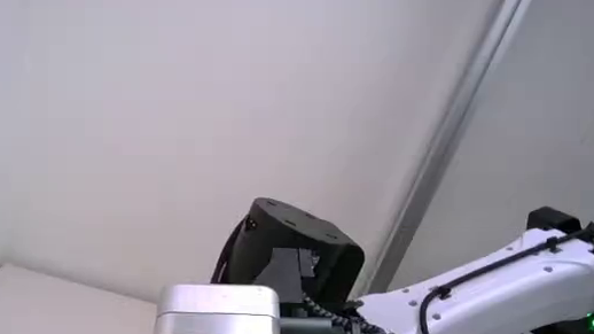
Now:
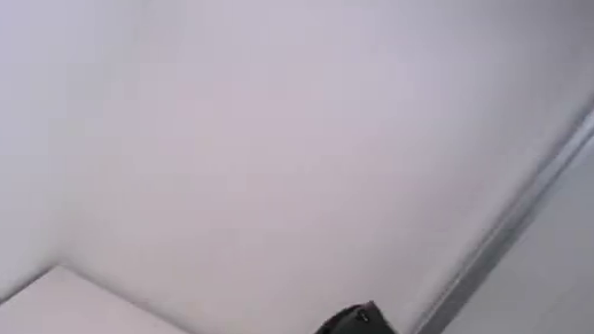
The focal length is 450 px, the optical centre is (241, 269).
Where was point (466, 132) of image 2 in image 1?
[391, 43]
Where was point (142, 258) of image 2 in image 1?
[91, 239]
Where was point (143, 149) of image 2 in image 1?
[66, 123]
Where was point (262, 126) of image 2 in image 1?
[184, 75]
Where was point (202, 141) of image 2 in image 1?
[126, 102]
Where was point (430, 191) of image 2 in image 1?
[367, 110]
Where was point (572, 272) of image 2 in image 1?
[517, 166]
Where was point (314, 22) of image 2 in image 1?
out of view
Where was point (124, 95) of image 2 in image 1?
[32, 67]
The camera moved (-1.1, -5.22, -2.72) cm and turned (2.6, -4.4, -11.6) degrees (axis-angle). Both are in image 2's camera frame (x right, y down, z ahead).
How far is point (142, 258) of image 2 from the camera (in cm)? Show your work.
Same point in image 1: (91, 239)
Lens distortion: small
Corrected for the turn = (91, 239) rotated by (-2.6, 4.4, 11.6) degrees = (135, 234)
Disparity in y = 234 - 258 = -24 px
Pixels from centre = 234 - 269 = -35 px
Depth = (focal length * move down - pixels from centre * move ahead) / disparity = (450 * (-5.22) - (-35) * (-2.72)) / (-24) = (-2349 - 95.2) / (-24) = -2444.2 / (-24) = 101.8 cm
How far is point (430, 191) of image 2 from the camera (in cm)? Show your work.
Same point in image 1: (367, 110)
Lens distortion: small
Corrected for the turn = (367, 110) rotated by (-2.6, 4.4, 11.6) degrees = (431, 161)
Disparity in y = 161 - 191 = -30 px
Pixels from centre = 161 - 269 = -108 px
Depth = (focal length * move down - pixels from centre * move ahead) / disparity = (450 * (-5.22) - (-108) * (-2.72)) / (-30) = (-2349 - 293.76) / (-30) = -2642.76 / (-30) = 88.1 cm
